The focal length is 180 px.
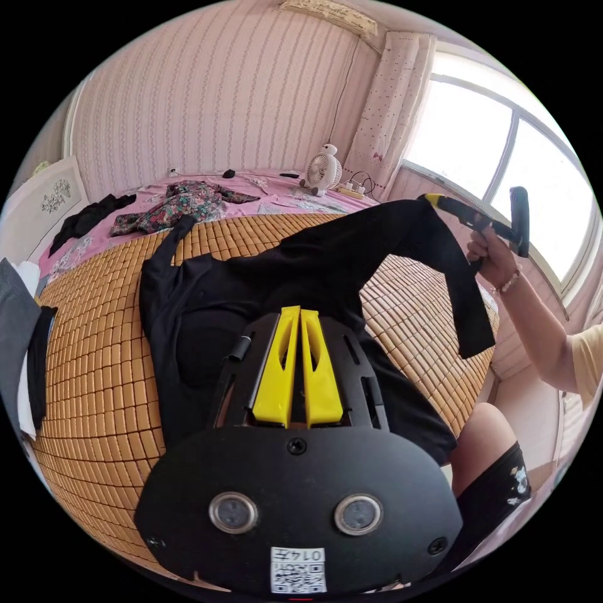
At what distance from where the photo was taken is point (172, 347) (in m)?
0.27

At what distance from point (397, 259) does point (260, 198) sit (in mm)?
794

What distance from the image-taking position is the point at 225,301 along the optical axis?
36.7 centimetres

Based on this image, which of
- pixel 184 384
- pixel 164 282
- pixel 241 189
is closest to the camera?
pixel 184 384

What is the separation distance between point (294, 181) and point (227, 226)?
3.534 feet

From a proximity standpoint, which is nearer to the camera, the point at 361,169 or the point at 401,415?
the point at 401,415

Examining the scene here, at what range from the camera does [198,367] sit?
0.26 metres

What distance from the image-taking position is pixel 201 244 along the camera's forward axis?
0.51 meters

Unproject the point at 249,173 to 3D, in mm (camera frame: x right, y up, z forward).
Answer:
(-514, 1275, 1337)

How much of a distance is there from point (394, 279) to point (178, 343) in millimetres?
659

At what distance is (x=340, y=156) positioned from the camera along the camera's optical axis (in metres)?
1.95

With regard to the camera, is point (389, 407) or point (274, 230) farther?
point (274, 230)

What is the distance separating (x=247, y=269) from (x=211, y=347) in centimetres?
20.9

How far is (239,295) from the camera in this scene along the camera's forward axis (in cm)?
38.8

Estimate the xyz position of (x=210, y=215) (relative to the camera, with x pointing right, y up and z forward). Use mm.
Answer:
(-403, 401, 640)

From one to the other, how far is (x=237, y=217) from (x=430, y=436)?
3.110 ft

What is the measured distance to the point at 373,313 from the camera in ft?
1.47

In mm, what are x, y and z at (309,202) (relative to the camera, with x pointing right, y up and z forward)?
(32, 636, 950)

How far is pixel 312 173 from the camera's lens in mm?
1089

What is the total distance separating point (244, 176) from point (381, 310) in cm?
158.2

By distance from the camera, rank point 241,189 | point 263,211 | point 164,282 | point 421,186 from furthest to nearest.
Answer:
1. point 421,186
2. point 241,189
3. point 263,211
4. point 164,282

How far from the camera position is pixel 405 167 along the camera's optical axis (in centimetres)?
151.4
